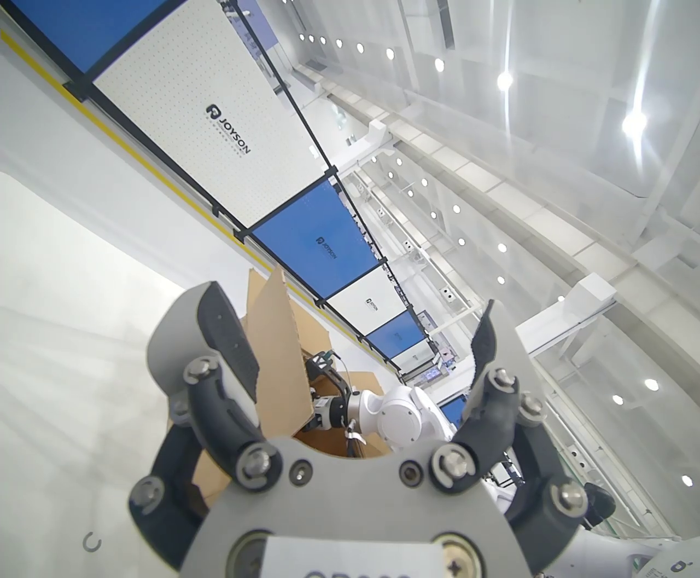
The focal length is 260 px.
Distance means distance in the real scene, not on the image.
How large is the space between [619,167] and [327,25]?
36.481ft

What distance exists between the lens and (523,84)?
6.355 meters

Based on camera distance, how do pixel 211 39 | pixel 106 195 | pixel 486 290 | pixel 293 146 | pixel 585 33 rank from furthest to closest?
pixel 486 290, pixel 585 33, pixel 293 146, pixel 211 39, pixel 106 195

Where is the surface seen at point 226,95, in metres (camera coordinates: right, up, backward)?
(-0.947, 1.411, -1.821)

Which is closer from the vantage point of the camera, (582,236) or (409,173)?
(582,236)

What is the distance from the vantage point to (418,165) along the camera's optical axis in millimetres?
9561

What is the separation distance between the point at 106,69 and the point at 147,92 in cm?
25.5

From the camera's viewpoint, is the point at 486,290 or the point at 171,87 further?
the point at 486,290

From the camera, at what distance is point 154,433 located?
0.349 metres

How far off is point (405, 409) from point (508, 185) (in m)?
9.600

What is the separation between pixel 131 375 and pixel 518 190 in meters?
9.768

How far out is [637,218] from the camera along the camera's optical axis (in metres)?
6.119

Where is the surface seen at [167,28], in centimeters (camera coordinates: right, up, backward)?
(-119.0, 163.9, -147.3)

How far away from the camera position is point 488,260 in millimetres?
9170

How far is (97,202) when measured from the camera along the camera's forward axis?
128.3 centimetres

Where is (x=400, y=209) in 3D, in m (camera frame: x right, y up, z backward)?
(1.648, 3.013, -9.801)

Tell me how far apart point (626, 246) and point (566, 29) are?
5485mm

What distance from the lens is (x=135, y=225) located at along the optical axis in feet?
4.788

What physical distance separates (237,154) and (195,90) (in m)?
0.490

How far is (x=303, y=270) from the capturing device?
128.60 inches

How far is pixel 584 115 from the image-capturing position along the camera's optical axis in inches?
225.98

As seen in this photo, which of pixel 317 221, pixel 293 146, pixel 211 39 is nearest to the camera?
pixel 211 39
